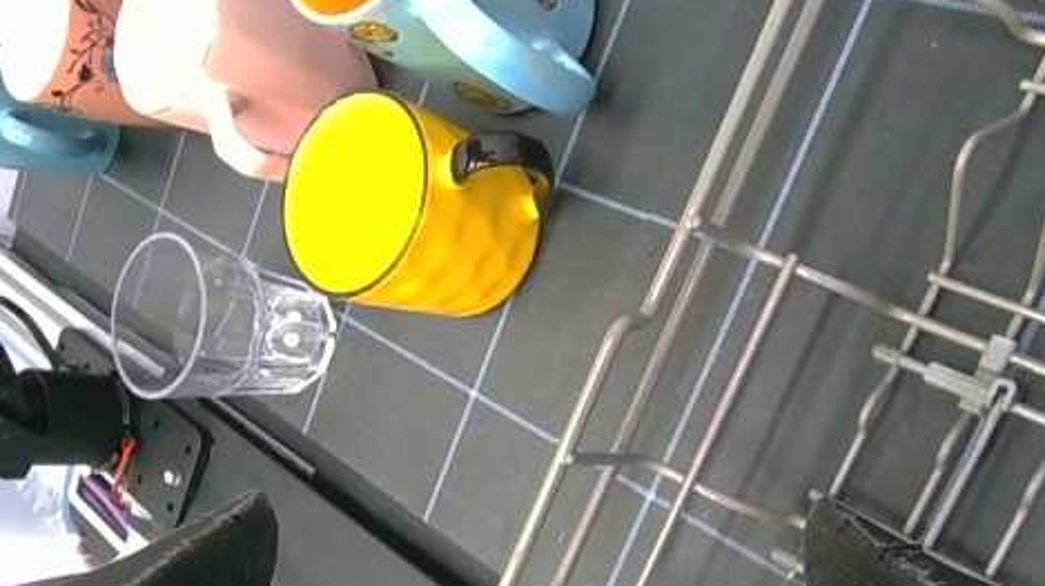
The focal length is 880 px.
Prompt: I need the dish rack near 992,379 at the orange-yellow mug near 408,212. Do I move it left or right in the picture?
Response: Left.

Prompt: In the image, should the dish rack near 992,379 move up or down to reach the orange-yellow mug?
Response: Up.

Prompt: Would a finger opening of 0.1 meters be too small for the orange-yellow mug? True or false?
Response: False.

